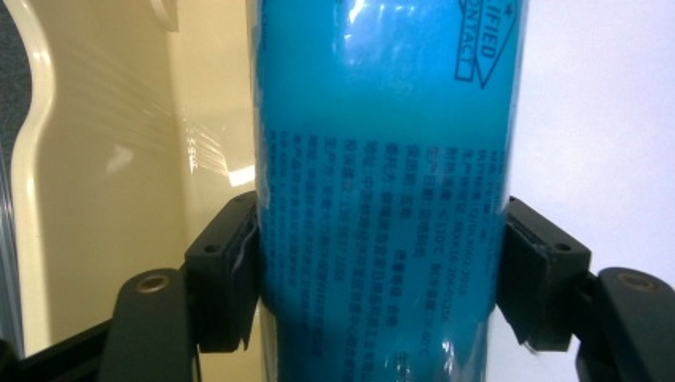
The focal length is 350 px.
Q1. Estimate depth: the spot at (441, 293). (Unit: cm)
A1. 6.6cm

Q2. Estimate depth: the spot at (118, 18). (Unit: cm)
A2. 22.9cm

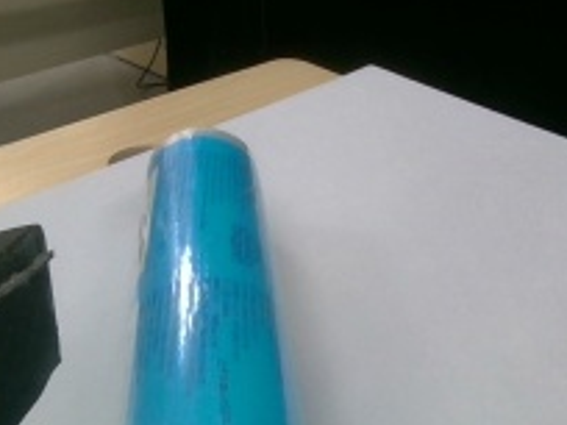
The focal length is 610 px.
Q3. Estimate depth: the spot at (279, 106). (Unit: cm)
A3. 47.7cm

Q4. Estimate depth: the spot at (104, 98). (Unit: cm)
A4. 165.9cm

